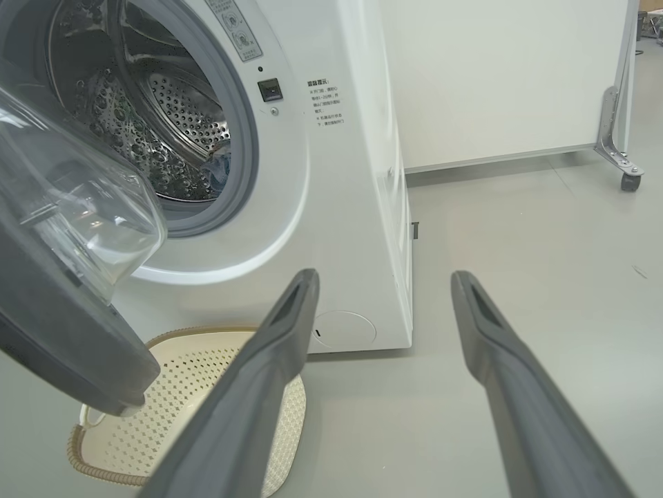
Which has the larger distance to the camera, the point at (36, 48) or the point at (436, 220)?
The point at (436, 220) is deeper.

Tell me: the point at (536, 247) or the point at (261, 241), which is nearer the camera?
The point at (261, 241), by the look of it.

i need the depth for the point at (10, 389)
Round it.
The depth is 82 cm.

So how far away from us is the point at (546, 292) in this picture? Round it.
Its depth is about 65 cm.

